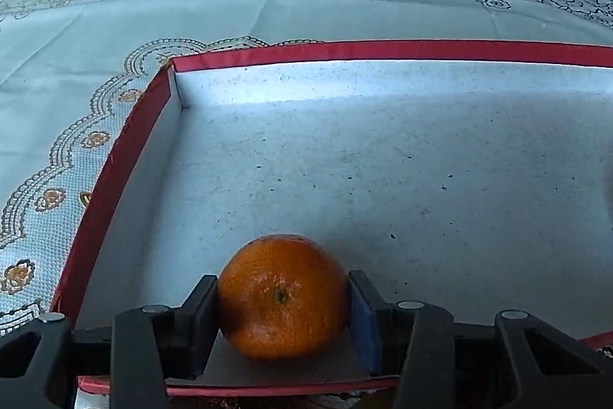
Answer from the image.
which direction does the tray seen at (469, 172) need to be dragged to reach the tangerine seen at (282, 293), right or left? left
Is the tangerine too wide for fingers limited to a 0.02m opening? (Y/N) Y
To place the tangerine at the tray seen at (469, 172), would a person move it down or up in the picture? up
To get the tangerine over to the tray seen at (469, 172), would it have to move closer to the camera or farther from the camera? farther
